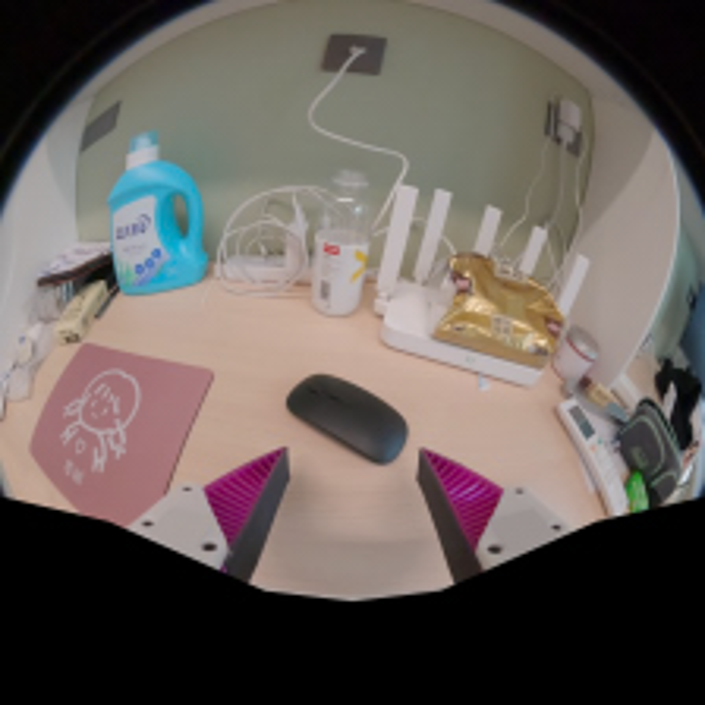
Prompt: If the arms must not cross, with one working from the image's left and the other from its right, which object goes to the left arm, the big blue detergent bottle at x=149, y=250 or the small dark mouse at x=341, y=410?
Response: the big blue detergent bottle

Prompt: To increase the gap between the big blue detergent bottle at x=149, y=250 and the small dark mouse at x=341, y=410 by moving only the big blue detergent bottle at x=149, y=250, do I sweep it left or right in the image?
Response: left

